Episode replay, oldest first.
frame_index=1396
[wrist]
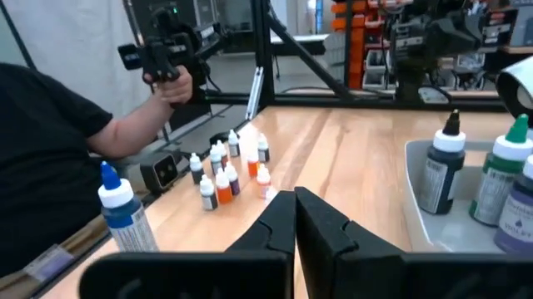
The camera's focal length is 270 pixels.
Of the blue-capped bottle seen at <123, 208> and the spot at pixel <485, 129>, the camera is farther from the spot at pixel <485, 129>.
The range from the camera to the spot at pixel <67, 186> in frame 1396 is 62.8 cm.
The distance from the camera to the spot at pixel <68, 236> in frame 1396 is 60.7 cm.
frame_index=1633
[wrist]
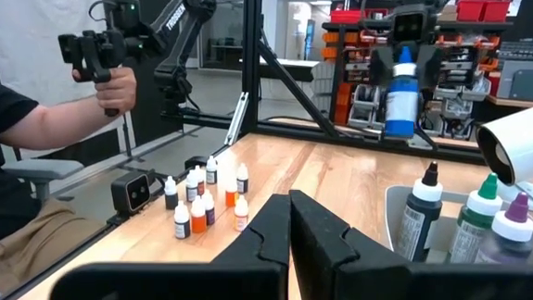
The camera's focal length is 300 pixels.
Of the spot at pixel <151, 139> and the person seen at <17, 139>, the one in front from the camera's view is the person seen at <17, 139>.
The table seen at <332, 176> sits 57.1 cm from the camera.
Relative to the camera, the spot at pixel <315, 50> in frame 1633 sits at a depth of 453.9 cm.
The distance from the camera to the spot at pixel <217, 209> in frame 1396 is 36.5 cm.
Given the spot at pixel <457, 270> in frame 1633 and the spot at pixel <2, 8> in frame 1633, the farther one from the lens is the spot at pixel <2, 8> in frame 1633.
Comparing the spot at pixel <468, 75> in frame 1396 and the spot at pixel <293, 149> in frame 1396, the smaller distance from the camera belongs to the spot at pixel <293, 149> in frame 1396.
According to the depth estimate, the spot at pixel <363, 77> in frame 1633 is 48.5 cm from the camera.
